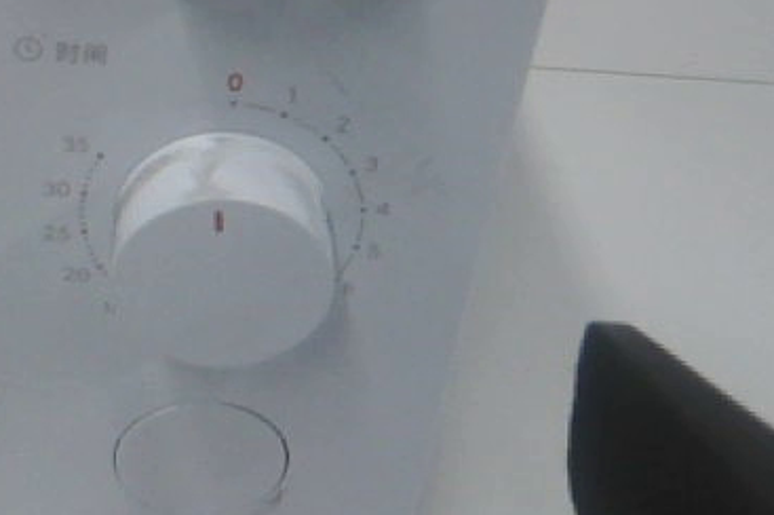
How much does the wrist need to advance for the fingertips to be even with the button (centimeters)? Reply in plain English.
Still 6.9 cm.
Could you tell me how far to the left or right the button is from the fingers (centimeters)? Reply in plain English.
Should be 1.3 cm left.
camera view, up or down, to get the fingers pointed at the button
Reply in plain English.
Looks like down.
